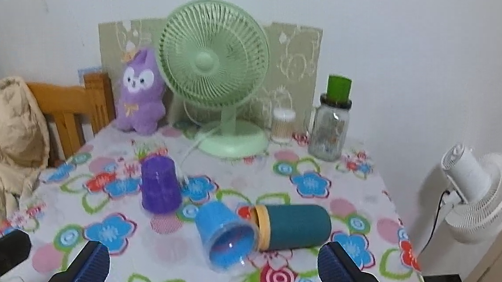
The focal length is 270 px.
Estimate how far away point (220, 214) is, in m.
0.34
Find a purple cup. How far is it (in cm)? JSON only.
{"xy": [160, 184], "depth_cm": 39.9}
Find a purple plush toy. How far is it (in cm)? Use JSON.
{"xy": [140, 107], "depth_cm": 64.2}
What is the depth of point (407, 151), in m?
0.66
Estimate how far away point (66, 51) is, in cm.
69.6
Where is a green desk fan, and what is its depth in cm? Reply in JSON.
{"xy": [213, 51], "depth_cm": 43.4}
